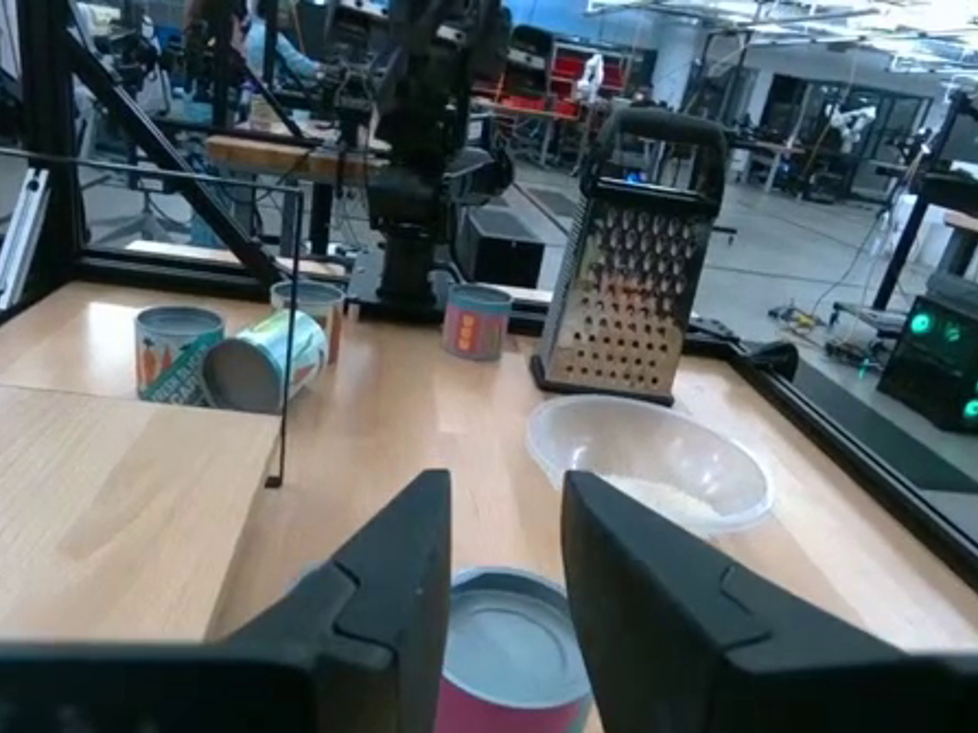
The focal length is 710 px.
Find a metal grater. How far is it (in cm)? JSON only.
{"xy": [642, 230], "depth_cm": 59.8}
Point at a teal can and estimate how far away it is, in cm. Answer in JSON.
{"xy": [243, 364], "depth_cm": 49.7}
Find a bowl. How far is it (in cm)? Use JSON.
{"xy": [670, 460], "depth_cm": 50.7}
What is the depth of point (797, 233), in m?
4.461
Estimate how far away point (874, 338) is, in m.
3.514
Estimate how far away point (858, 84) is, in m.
4.190
